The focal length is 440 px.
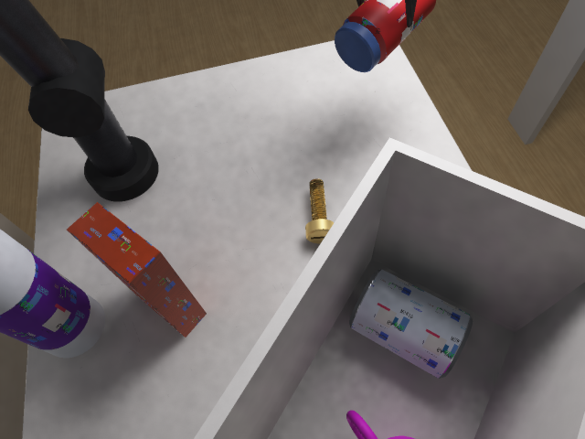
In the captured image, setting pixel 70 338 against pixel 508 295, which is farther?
pixel 70 338

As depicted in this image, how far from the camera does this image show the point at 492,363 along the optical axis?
478 mm

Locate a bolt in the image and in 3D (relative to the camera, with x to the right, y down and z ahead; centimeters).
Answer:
(318,213), at (3.3, -0.8, 55.8)

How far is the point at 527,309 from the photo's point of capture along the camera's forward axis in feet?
1.444

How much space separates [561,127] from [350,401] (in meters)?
1.759

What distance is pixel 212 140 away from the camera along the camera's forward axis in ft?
2.193

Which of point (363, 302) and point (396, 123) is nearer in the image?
point (363, 302)

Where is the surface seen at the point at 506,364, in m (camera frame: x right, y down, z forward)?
(0.227, 0.154, 0.461)

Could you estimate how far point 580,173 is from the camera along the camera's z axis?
5.437ft

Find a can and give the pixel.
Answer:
(411, 323)

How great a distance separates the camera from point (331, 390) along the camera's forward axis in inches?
18.69

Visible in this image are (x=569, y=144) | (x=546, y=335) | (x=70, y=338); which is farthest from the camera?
(x=569, y=144)

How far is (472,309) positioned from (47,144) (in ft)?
2.166

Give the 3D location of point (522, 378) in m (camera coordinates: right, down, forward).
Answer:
(0.207, 0.143, 0.392)

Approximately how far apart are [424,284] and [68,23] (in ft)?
8.300

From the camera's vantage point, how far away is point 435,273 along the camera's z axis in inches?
19.11

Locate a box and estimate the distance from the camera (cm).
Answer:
(138,267), 37.4 cm

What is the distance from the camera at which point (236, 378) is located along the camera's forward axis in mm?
279

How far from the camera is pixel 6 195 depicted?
5.840ft

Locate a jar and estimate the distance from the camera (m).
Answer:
[377, 31], 0.472 m

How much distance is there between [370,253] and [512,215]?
0.643ft
